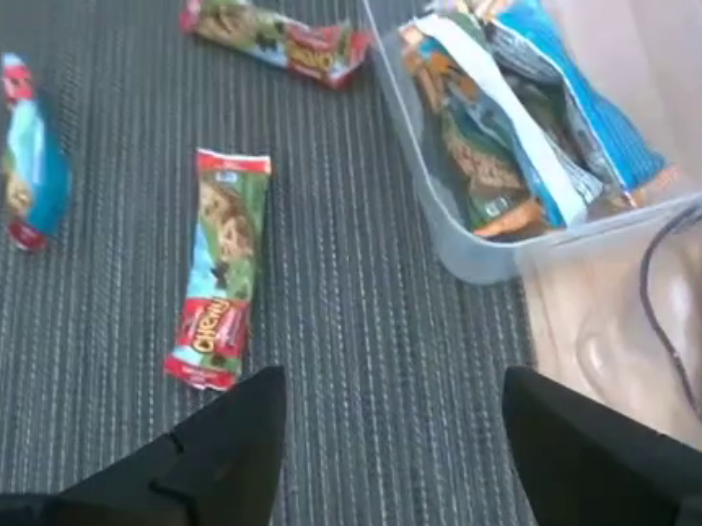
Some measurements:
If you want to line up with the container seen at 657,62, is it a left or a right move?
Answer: Right, I think.
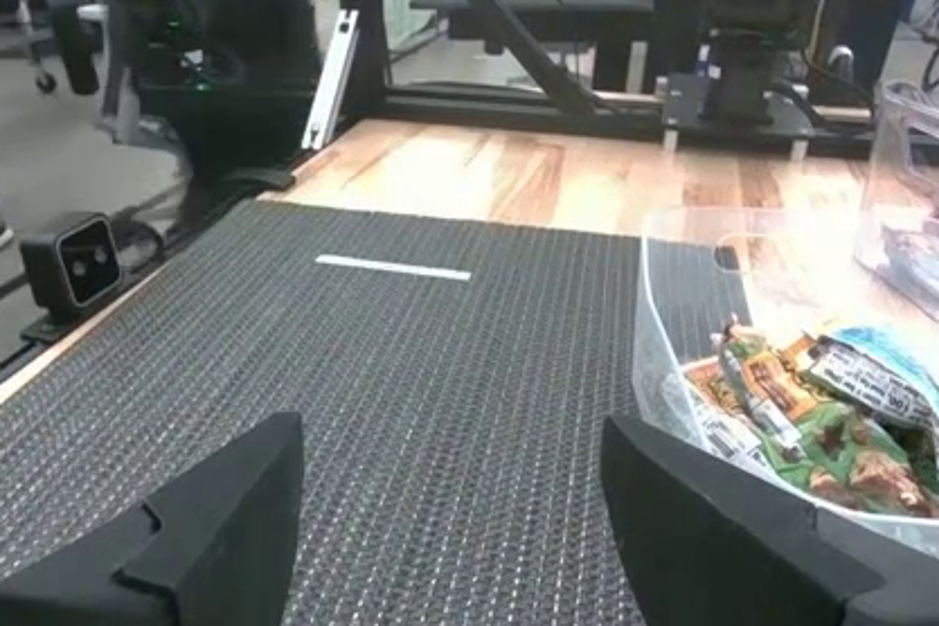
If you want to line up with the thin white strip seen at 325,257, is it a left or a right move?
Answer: Left, I think.
